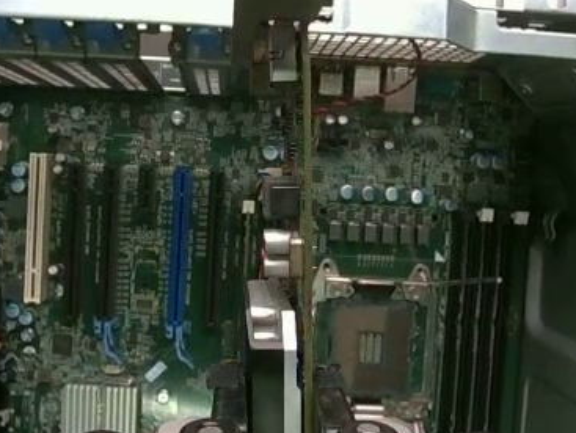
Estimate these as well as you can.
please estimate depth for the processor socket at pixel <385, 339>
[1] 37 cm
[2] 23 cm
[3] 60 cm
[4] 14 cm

1

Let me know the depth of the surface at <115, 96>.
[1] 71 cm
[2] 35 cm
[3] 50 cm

2

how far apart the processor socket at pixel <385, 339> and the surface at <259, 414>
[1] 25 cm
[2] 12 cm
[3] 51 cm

1

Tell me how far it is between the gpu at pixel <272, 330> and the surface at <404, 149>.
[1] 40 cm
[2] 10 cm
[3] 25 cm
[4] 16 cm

3

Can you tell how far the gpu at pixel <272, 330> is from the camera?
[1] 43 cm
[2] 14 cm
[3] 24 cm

2

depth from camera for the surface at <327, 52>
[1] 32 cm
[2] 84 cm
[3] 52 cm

1

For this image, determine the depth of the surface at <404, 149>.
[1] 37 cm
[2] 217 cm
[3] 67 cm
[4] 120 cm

1

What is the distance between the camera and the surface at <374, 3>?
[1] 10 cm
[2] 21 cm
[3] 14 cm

2

